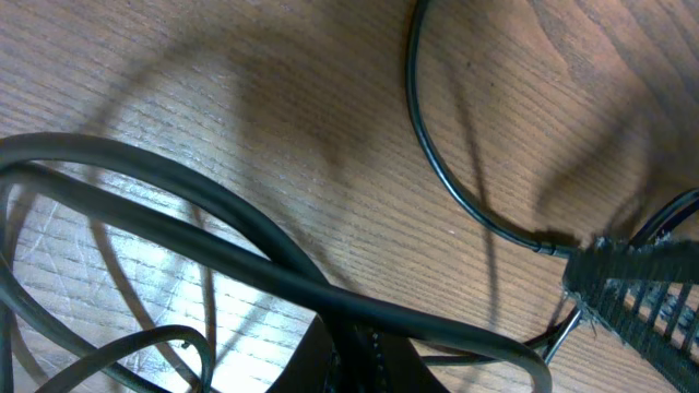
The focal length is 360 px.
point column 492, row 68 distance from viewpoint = 144 millimeters
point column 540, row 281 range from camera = 182 millimeters
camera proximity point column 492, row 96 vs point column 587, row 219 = point column 492, row 96
